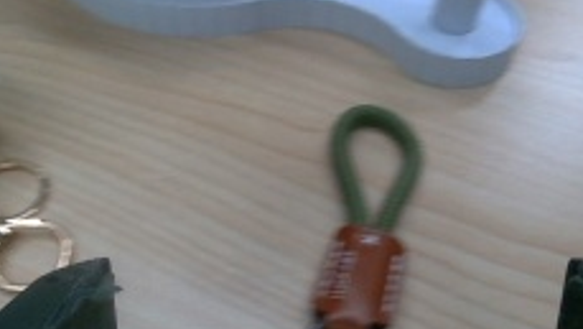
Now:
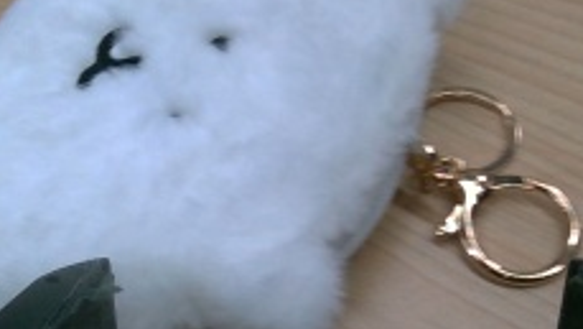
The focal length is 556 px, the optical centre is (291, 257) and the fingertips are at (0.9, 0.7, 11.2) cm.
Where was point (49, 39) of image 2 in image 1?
out of view
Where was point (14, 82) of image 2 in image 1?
out of view
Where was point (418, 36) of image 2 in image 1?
out of view
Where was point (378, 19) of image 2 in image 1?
out of view
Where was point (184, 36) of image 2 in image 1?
out of view
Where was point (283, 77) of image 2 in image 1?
out of view
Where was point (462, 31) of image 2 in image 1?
[28, 120]
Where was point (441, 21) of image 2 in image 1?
out of view
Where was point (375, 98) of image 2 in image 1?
out of view
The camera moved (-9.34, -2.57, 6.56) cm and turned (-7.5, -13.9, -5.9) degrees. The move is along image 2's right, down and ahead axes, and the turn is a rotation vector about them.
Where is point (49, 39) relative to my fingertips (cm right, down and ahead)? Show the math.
In image 1: out of view, so can't triangulate
Estimated depth ≈ 13.8 cm
Right of the camera = (x - centre x) × depth / focal length = (49 - 291) × 13.8 / 556 = -6.0 cm
Down from the camera = (y - centre y) × depth / focal length = (39 - 257) × 13.8 / 556 = -5.4 cm
From the fingertips = (right, down, depth) - fingertips = (-6.0, -5.4, 13.8) - (0.9, 0.7, 11.2) = (-6.9, -6.1, 2.6) cm
Between the fingers? no
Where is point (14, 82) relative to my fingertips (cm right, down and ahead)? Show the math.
In image 1: out of view, so can't triangulate
Estimated depth ≈ 13.4 cm
Right of the camera = (x - centre x) × depth / focal length = (14 - 291) × 13.4 / 556 = -6.7 cm
Down from the camera = (y - centre y) × depth / focal length = (82 - 257) × 13.4 / 556 = -4.2 cm
From the fingertips = (right, down, depth) - fingertips = (-6.7, -4.2, 13.4) - (0.9, 0.7, 11.2) = (-7.6, -4.9, 2.2) cm
Between the fingers? no
